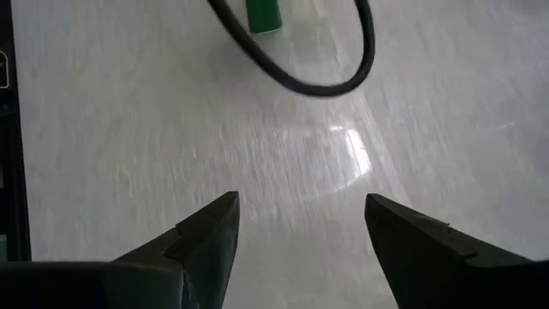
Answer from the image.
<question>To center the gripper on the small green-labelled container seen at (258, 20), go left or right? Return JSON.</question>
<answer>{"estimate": "left"}</answer>
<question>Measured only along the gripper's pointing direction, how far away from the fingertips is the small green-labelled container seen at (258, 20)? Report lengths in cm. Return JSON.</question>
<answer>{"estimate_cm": 20.2}</answer>
